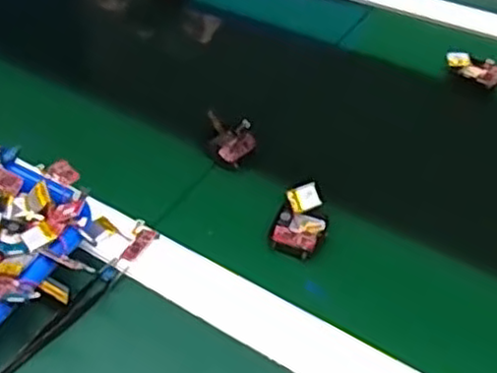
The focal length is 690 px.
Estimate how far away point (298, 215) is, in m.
0.49
